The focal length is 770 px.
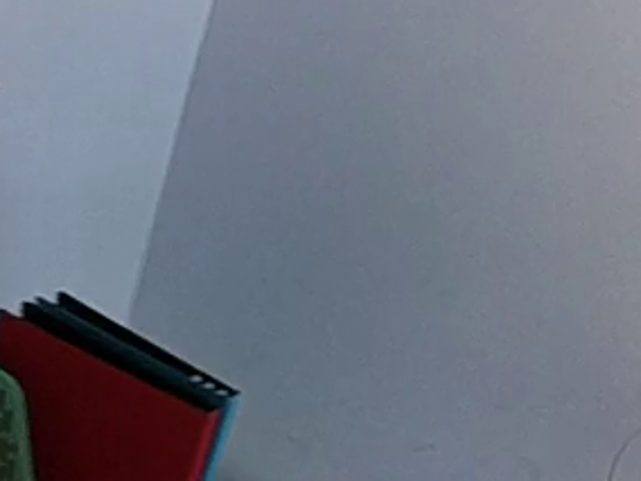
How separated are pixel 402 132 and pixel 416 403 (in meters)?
0.348

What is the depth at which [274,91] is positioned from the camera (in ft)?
3.313

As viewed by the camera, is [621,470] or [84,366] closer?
[84,366]

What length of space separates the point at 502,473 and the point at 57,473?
56.3cm

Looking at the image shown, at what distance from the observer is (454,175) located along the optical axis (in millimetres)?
938

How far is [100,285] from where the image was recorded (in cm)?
102.4

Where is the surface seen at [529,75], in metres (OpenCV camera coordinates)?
(0.254, -0.196, 0.892)

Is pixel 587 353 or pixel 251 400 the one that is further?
pixel 251 400

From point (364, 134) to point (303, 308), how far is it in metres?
0.244

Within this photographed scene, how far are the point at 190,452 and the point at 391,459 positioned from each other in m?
0.440

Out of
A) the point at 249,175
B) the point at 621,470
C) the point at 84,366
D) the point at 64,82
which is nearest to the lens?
the point at 84,366

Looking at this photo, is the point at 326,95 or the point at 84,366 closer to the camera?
the point at 84,366

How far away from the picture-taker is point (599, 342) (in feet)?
2.936

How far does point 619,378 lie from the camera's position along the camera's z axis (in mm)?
890

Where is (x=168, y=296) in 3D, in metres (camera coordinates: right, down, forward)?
(-0.221, 0.083, 1.103)

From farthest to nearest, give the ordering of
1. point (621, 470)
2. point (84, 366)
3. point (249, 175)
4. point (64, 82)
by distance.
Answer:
1. point (249, 175)
2. point (621, 470)
3. point (64, 82)
4. point (84, 366)

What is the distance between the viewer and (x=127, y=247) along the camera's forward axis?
1057 millimetres

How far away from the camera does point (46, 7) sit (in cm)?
73.2

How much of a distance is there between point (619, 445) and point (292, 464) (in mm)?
448

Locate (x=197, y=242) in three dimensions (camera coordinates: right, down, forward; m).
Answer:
(-0.173, 0.003, 1.076)

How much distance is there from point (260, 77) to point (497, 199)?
0.352 meters

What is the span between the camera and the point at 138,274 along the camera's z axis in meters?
1.109

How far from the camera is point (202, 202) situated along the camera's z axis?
1066 mm
